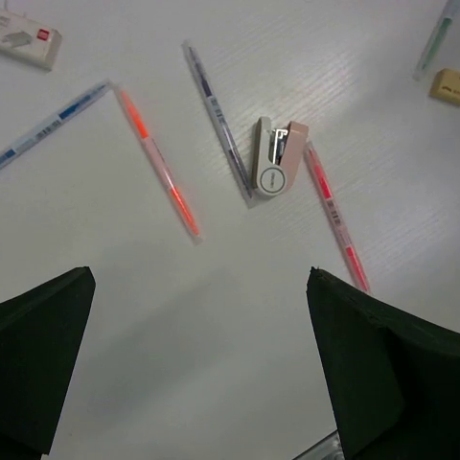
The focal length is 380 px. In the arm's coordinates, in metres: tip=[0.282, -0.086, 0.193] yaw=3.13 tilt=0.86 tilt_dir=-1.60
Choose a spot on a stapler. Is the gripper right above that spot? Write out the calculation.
Stapler: pixel (279, 149)
Where the gripper would land: (201, 247)
Gap right in the image ≈ 0.065 m
Gap up in the image ≈ 0.083 m
Image right, in the arm's axes = (cos(yaw), sin(yaw)) = (cos(3.13), sin(3.13)) = (-1.000, 0.012)
Image up, in the arm's axes = (-sin(yaw), cos(yaw)) = (-0.012, -1.000)
Move = gap right · image right + gap up · image up = 0.065 · (-1.000, 0.012) + 0.083 · (-0.012, -1.000) = (-0.066, -0.082) m
New position = tip + move = (0.282, -0.086) + (-0.066, -0.082) = (0.216, -0.168) m
Length of the move = √((-0.066)² + (-0.082)²) = 0.105 m
Lined up (within 0.02 m)? 0.105 ≥ 0.02, so no
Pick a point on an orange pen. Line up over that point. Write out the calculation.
Orange pen: pixel (149, 144)
Where the gripper would land: (201, 247)
Gap right in the image ≈ -0.044 m
Gap up in the image ≈ 0.089 m
Image right, in the arm's axes = (cos(yaw), sin(yaw)) = (cos(3.13), sin(3.13)) = (-1.000, 0.012)
Image up, in the arm's axes = (-sin(yaw), cos(yaw)) = (-0.012, -1.000)
Move = gap right · image right + gap up · image up = -0.044 · (-1.000, 0.012) + 0.089 · (-0.012, -1.000) = (0.043, -0.090) m
New position = tip + move = (0.282, -0.086) + (0.043, -0.090) = (0.325, -0.176) m
Length of the move = √(0.043² + (-0.090)²) = 0.100 m
Lined up already (within 0.02 m)? 0.100 ≥ 0.02, so no
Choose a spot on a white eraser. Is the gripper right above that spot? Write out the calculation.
White eraser: pixel (32, 42)
Where the gripper would land: (201, 247)
Gap right in the image ≈ -0.135 m
Gap up in the image ≈ 0.167 m
Image right, in the arm's axes = (cos(yaw), sin(yaw)) = (cos(3.13), sin(3.13)) = (-1.000, 0.012)
Image up, in the arm's axes = (-sin(yaw), cos(yaw)) = (-0.012, -1.000)
Move = gap right · image right + gap up · image up = -0.135 · (-1.000, 0.012) + 0.167 · (-0.012, -1.000) = (0.133, -0.169) m
New position = tip + move = (0.282, -0.086) + (0.133, -0.169) = (0.415, -0.255) m
Length of the move = √(0.133² + (-0.169)²) = 0.215 m
Lined up (within 0.02 m)? 0.215 ≥ 0.02, so no
